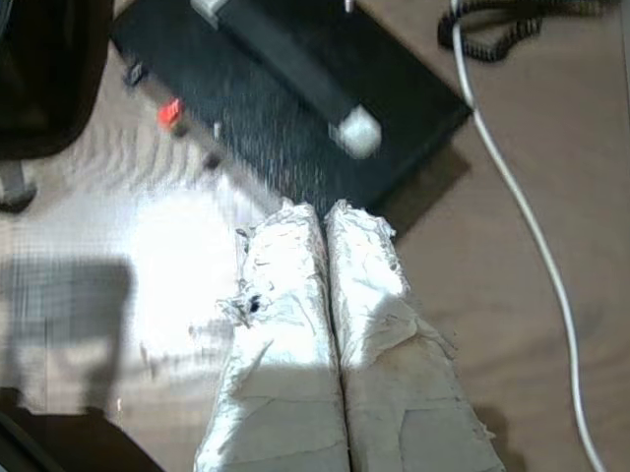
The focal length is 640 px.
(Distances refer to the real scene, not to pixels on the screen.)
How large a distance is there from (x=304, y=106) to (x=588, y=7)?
36.8 cm

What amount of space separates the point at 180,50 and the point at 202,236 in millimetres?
197

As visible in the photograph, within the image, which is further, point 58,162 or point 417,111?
point 58,162

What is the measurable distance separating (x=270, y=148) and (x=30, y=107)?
249mm

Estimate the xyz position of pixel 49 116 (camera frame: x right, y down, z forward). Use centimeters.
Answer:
(-26.5, -11.9, 61.9)

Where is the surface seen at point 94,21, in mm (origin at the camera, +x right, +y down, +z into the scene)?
(-238, -231, 675)

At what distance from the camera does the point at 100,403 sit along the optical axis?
2.028 feet

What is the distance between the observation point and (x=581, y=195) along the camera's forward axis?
663 millimetres

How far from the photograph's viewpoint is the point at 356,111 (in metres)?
0.510

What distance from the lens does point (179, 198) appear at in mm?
652

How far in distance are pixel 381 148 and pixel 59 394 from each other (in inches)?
15.78

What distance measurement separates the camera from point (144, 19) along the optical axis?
20.87 inches

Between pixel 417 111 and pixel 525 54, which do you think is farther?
pixel 525 54

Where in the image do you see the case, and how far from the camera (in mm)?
(388, 89), 519 mm

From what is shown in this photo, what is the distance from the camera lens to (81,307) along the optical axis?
632 millimetres

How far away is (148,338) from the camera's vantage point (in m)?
0.629

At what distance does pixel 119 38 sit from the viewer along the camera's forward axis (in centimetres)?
52.9
